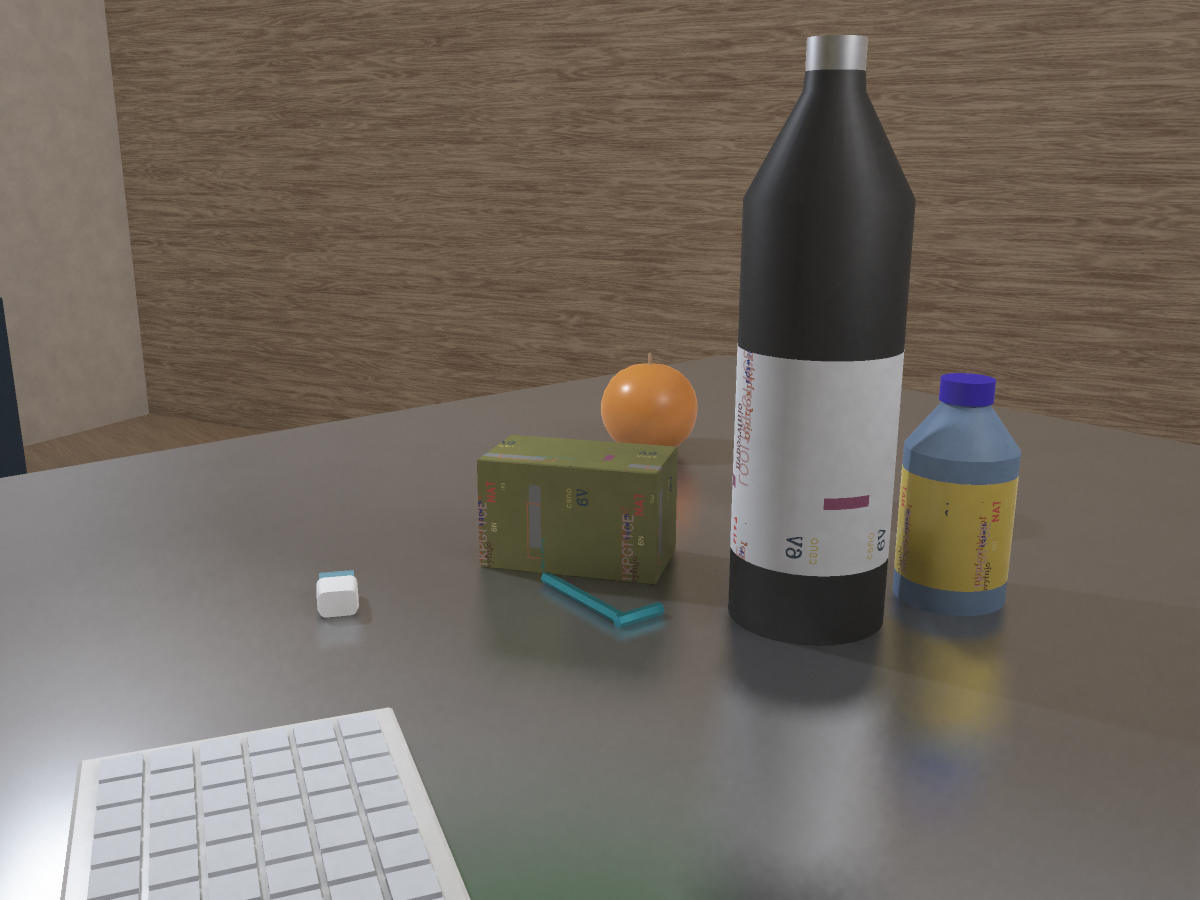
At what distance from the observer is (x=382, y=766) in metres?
0.444

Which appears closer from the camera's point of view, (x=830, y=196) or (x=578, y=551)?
(x=830, y=196)

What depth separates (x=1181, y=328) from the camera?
275.1cm

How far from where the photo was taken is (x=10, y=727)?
50.7cm

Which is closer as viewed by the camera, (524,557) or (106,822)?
(106,822)

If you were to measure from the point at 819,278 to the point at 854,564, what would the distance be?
153 millimetres

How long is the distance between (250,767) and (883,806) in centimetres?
25.8

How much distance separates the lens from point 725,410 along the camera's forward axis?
1.117 m

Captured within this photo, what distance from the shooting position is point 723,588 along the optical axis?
668 millimetres

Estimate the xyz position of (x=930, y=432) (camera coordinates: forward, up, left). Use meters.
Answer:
(0.623, 0.010, -0.187)

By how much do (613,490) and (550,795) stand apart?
0.791 feet

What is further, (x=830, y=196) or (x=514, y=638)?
(x=514, y=638)

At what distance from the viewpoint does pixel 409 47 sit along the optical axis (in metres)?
3.545

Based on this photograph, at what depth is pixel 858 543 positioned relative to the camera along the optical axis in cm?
58.0

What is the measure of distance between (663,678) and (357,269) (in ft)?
11.452

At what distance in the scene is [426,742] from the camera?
495 mm

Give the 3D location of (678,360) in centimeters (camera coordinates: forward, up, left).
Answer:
(338.5, 27.5, -24.1)
